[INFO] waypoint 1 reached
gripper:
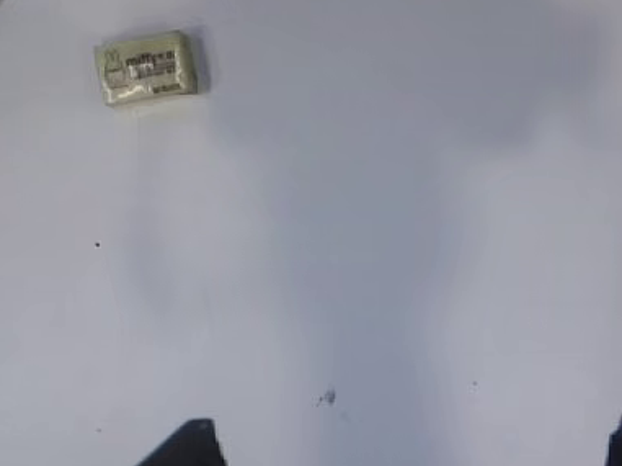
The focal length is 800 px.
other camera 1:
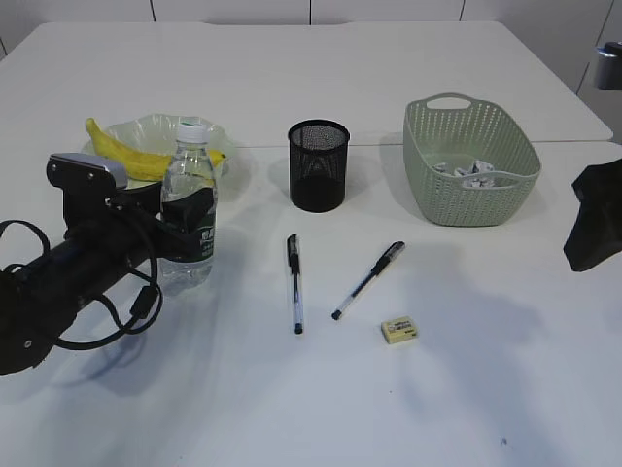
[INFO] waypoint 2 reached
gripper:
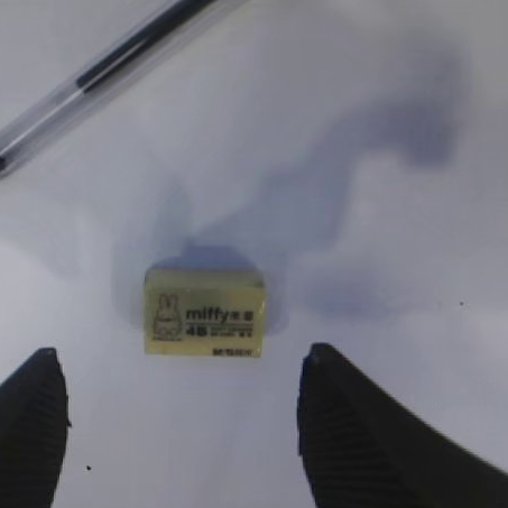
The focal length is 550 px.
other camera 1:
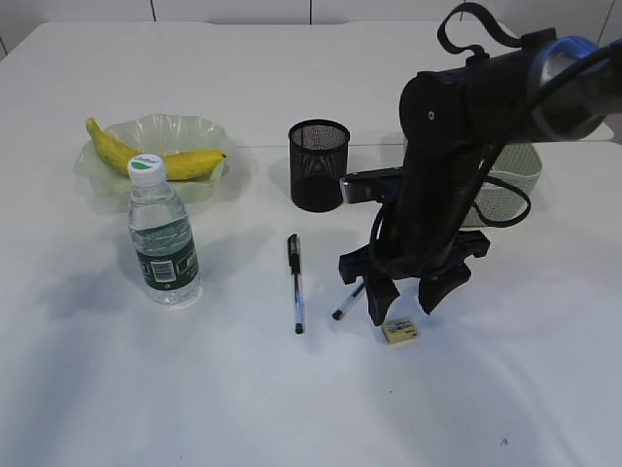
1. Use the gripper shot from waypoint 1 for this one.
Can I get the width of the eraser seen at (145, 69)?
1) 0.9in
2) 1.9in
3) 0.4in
1)
